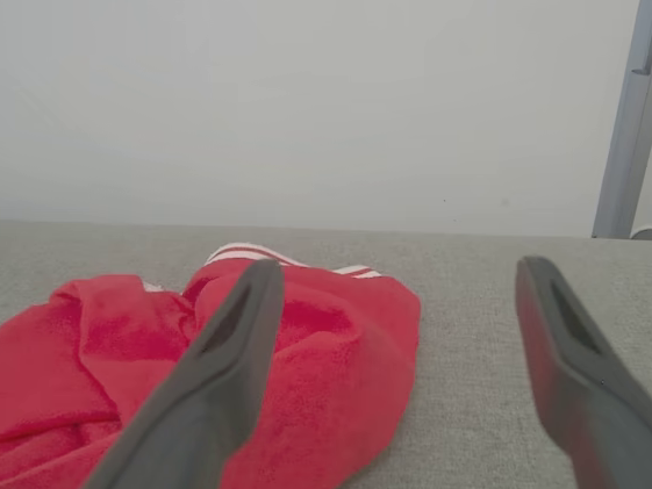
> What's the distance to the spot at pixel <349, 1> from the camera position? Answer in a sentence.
The spot at pixel <349, 1> has a depth from the camera of 505 mm.
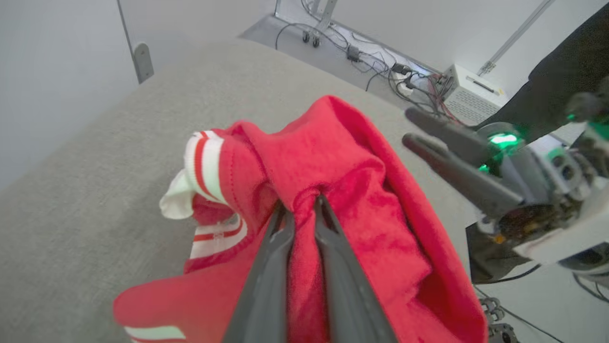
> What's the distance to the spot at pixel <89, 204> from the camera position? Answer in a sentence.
The spot at pixel <89, 204> has a depth from the camera of 220 mm.
